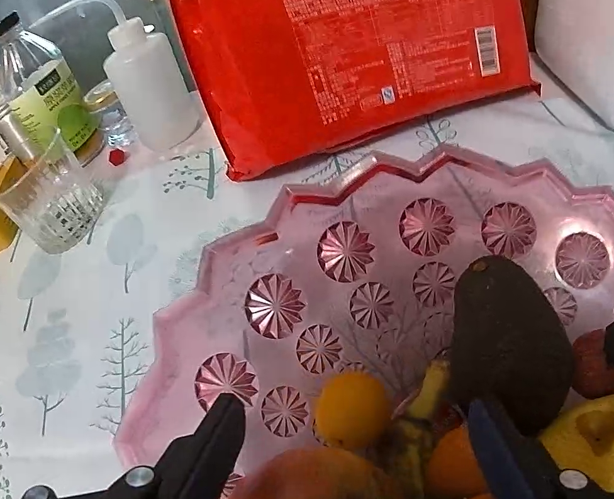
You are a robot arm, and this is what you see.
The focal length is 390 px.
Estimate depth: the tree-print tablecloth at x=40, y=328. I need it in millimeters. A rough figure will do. 253 mm.
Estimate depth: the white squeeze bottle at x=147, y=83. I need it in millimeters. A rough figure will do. 297 mm.
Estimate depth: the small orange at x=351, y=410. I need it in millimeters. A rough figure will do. 147 mm.
